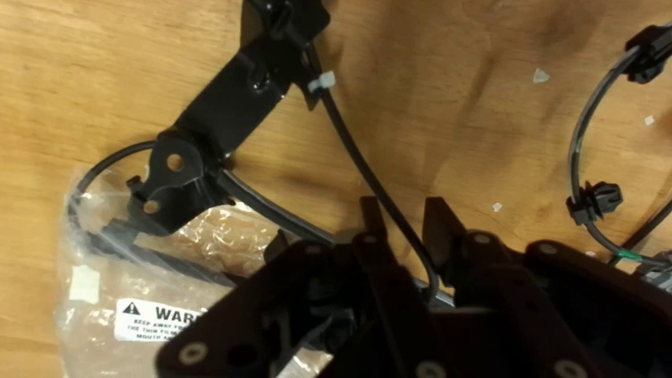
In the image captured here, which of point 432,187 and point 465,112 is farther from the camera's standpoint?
point 432,187

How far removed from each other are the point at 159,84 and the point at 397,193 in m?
0.13

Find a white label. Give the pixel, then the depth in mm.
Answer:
(151, 321), 202 mm

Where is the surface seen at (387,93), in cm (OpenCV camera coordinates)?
(2.4, -4.6, 18.2)

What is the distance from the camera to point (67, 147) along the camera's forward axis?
202 mm

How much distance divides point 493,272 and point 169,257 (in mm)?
157

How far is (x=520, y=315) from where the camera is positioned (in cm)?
8.5

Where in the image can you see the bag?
(89, 342)

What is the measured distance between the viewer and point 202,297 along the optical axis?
200mm

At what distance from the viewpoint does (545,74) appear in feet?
0.58

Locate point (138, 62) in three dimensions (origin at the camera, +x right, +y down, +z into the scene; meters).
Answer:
(-0.093, -0.060, 0.180)

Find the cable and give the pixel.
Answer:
[363,162]

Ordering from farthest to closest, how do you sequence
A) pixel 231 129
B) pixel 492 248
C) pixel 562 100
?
pixel 562 100 > pixel 231 129 > pixel 492 248

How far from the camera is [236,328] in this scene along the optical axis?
0.284 feet

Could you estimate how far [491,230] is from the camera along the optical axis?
0.726ft

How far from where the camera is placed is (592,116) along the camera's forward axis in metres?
0.19

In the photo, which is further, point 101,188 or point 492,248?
point 101,188

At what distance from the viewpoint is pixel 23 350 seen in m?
0.28

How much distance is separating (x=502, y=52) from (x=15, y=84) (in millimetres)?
230

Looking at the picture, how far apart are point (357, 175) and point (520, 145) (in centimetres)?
8.4
